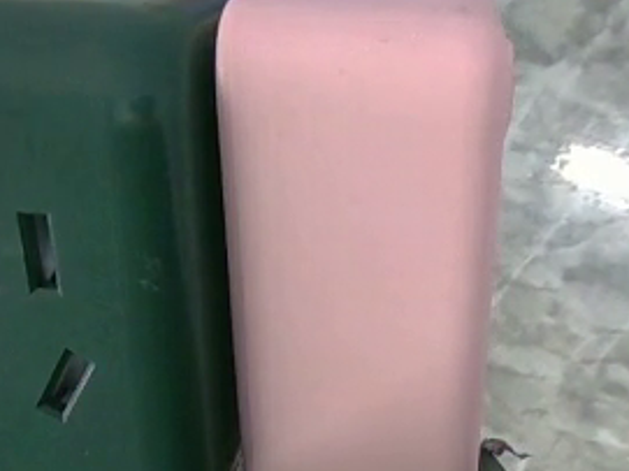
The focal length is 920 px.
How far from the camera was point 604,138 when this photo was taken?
241mm

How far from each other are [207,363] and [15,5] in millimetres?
38

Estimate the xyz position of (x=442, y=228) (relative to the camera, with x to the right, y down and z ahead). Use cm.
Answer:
(1.3, -0.1, 8.9)

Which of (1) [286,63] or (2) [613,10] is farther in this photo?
(2) [613,10]

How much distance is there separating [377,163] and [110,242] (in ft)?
0.085

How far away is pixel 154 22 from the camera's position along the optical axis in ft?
0.284

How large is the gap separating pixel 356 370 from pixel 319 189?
20 mm

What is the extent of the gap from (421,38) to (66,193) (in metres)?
0.035

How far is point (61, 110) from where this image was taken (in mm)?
84

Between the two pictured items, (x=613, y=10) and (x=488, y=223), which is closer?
(x=488, y=223)

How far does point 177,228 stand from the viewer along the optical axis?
8.8 centimetres

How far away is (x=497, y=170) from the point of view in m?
0.089

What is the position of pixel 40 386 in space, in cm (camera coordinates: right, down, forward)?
(-2.8, 1.5, 9.5)

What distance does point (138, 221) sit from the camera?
0.087 m

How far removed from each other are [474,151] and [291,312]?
0.082 ft

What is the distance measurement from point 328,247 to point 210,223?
0.012 metres

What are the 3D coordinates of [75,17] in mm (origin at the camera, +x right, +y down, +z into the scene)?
(-21, -19, 87)

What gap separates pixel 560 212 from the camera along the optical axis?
25.4cm

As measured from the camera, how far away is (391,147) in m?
0.087

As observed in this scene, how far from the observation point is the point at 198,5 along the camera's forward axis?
0.091m
